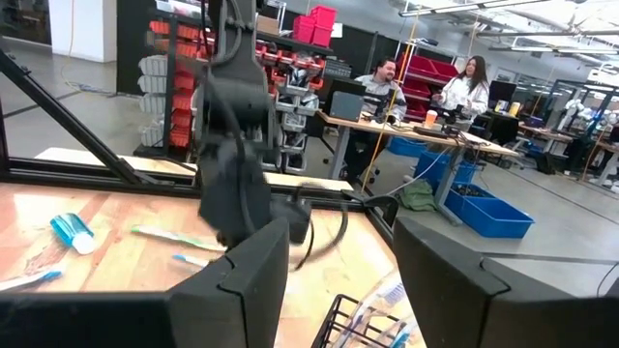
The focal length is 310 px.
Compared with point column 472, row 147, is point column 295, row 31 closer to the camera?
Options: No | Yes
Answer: Yes
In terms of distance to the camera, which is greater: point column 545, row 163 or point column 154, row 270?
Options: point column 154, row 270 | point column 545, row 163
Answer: point column 545, row 163
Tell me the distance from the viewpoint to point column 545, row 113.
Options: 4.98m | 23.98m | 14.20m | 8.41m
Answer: 4.98m
